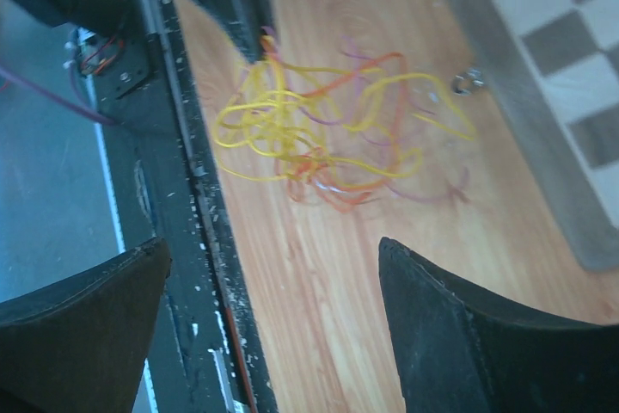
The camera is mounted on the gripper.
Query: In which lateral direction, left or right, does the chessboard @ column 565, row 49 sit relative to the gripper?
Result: For alignment with the chessboard @ column 565, row 49, the direction of travel is right.
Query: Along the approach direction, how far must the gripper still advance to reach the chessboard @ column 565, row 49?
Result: Along where the gripper points, the separation between its tips and the chessboard @ column 565, row 49 is 5.0 in.
